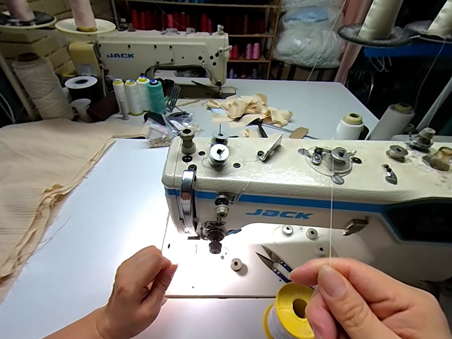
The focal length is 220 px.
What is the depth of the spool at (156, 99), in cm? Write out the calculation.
Edges: (153, 79), (159, 114)
Actual size: about 11.8 cm
Size in the image = sqrt((159 - 153)^2 + (114 - 79)^2) = 36 px
Distance from the camera = focal length * actual size / size in the image = 220 * 11.8 / 36 = 72.1 cm
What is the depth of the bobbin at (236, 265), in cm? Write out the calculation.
Edges: (236, 258), (236, 272)
Actual size: about 2.5 cm
Size in the image = 272 - 258 = 14 px
Distance from the camera = focal length * actual size / size in the image = 220 * 2.5 / 14 = 39.3 cm
